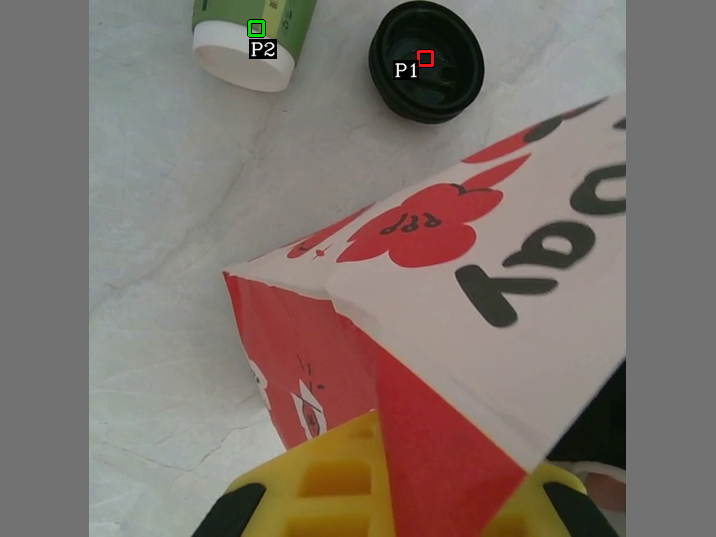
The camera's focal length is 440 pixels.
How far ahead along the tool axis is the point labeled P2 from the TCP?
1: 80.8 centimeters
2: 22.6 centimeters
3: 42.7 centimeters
2: 22.6 centimeters
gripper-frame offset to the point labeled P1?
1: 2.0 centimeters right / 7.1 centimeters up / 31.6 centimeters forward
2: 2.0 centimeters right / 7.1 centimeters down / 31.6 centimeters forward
1: 2.0 centimeters right / 7.1 centimeters up / 31.6 centimeters forward
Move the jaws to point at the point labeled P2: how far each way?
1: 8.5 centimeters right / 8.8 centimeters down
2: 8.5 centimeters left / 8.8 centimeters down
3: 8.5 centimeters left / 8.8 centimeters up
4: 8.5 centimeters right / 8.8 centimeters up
3: 8.5 centimeters left / 8.8 centimeters up
